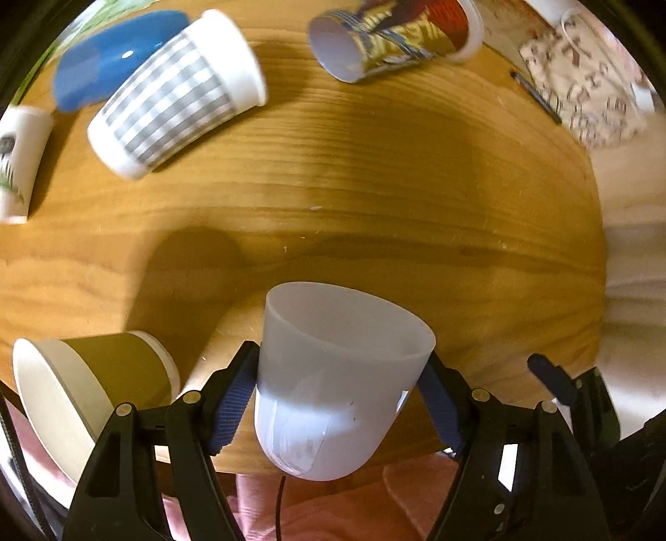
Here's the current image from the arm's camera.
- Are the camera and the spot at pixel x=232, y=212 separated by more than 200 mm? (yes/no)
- no
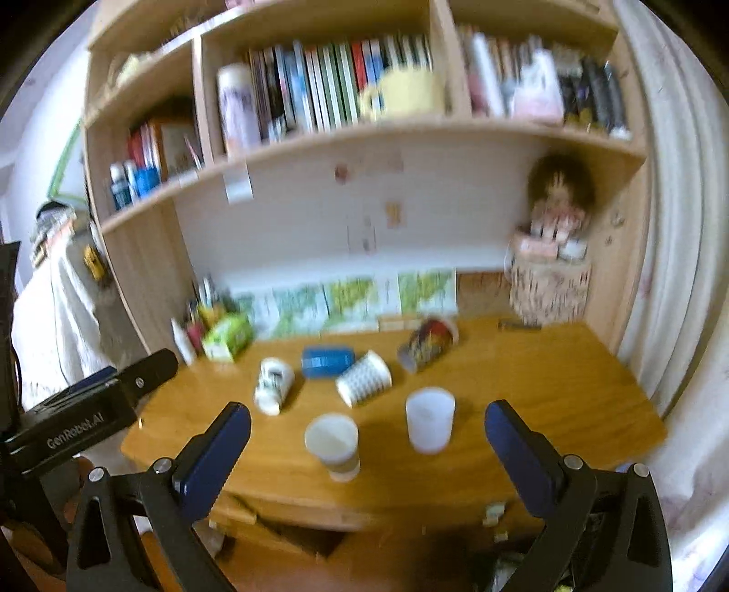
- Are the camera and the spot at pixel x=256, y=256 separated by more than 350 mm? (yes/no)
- yes
